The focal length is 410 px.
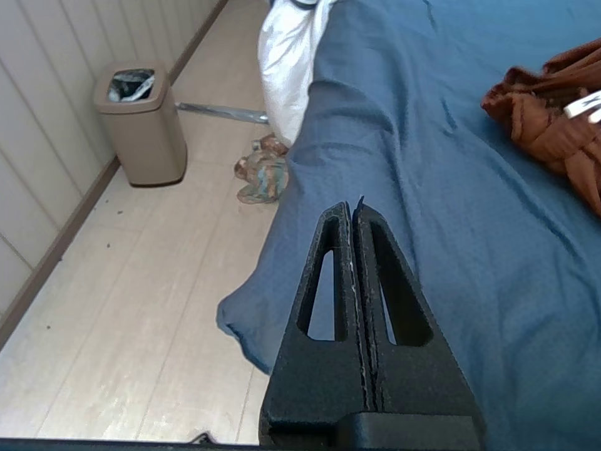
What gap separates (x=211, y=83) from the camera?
1525 mm

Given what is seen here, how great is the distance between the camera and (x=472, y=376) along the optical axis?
37.0 centimetres

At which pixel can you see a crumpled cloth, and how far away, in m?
[261,169], 1.182 m

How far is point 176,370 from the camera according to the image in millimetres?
873

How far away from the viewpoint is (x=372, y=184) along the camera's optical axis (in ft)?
1.416

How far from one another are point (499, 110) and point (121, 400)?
0.852 metres

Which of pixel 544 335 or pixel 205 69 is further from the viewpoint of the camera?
pixel 205 69

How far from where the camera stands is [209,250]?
1.063 m

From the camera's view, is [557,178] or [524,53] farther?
[524,53]

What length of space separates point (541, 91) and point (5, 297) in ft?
3.534

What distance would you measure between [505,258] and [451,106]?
0.743 ft

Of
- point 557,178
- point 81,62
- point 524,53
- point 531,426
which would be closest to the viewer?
point 531,426

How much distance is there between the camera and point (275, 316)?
0.423 meters

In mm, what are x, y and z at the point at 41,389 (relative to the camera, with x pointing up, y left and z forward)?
(-341, 537, 860)

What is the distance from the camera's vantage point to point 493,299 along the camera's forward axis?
0.370 m

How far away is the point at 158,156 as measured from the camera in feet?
3.698

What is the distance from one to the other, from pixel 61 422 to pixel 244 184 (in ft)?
2.330

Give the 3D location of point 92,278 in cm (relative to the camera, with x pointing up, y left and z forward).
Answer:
(-12.9, 50.2, 100.8)
